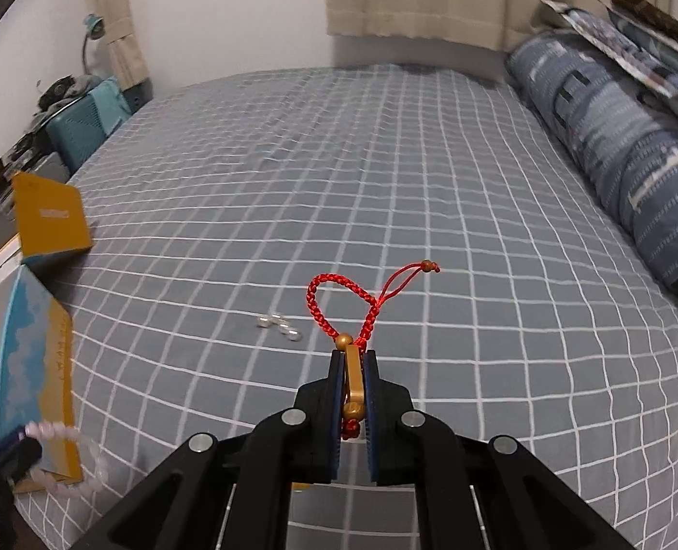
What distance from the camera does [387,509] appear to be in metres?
0.16

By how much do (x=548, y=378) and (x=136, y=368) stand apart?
0.41 meters

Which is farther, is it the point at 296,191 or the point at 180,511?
the point at 296,191

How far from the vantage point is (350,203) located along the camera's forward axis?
1.355 ft

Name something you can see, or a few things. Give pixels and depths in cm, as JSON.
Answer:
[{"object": "gold charm", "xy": [354, 377], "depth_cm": 10.0}]

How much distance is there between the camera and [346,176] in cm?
46.7

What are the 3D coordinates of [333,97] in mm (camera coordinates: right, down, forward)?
(-21, -492, 717)

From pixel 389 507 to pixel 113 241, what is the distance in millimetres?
535

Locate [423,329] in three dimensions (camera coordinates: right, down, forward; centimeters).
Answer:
(7.7, 5.0, 26.3)

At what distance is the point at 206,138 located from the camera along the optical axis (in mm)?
647

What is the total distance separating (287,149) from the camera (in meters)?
0.55

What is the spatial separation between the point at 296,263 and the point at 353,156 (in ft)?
0.93

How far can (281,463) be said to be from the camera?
5.8 centimetres

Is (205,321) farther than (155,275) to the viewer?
No

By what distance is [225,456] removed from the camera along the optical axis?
6.5 centimetres

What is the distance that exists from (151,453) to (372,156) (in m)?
0.54

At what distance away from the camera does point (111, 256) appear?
375mm

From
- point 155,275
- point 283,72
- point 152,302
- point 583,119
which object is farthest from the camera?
point 283,72
